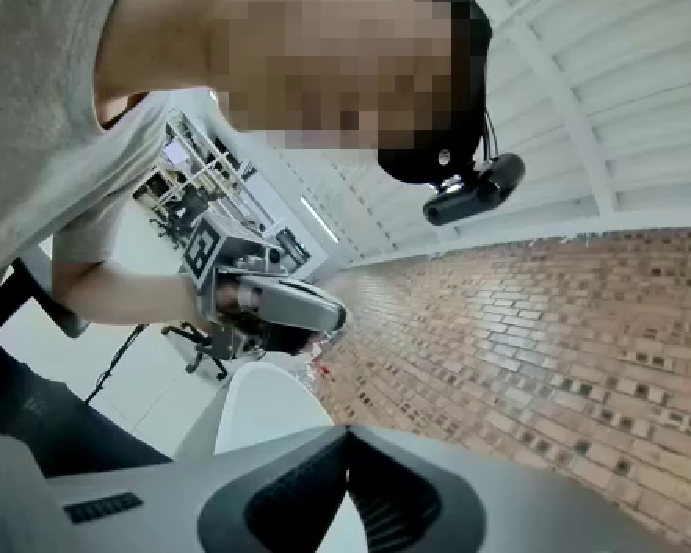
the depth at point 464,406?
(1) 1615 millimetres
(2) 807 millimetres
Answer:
2
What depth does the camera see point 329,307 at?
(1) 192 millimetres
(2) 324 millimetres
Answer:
1
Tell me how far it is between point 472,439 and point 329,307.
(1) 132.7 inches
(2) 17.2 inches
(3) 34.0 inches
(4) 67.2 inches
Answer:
3
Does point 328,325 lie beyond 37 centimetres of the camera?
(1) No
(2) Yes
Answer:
1
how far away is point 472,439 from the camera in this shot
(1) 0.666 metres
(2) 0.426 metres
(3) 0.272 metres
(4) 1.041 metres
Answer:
1
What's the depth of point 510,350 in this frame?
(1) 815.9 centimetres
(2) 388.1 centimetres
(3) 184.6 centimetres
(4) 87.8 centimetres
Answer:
4
